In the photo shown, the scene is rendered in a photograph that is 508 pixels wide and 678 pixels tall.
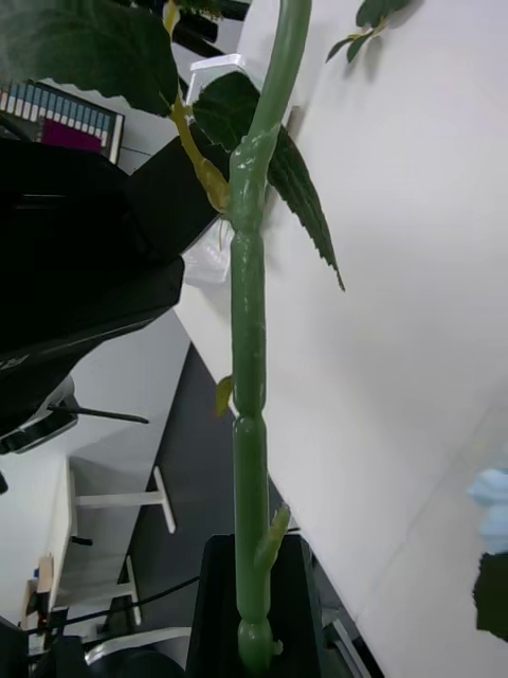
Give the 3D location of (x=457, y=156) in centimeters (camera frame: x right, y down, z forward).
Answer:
(20.5, -18.0, 40.4)

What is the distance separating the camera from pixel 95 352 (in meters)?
2.665

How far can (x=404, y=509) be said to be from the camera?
0.412m

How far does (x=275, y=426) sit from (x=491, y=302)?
359 mm

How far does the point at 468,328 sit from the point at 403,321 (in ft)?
0.243

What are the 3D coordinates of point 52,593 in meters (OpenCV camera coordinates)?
(-1.302, 1.680, 2.728)

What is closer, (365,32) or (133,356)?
(365,32)

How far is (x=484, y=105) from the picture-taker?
0.385 m

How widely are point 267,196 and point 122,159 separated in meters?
1.724

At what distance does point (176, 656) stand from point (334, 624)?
30.8 cm

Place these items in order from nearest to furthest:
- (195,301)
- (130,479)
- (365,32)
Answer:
(365,32) → (195,301) → (130,479)

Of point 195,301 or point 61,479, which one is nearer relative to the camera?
point 195,301

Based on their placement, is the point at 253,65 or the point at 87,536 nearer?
the point at 253,65

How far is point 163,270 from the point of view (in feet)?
0.481

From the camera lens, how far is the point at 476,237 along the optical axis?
0.376 m

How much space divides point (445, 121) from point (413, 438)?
0.323 m

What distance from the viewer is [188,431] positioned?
2.848 meters

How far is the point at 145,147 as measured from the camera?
2.181 m

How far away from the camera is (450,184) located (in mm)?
407

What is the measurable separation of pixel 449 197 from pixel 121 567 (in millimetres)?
4261

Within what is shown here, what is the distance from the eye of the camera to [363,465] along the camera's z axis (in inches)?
18.37

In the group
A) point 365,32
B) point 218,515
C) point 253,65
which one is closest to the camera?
point 365,32

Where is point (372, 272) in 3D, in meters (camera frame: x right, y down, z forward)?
(0.145, -0.080, 0.488)
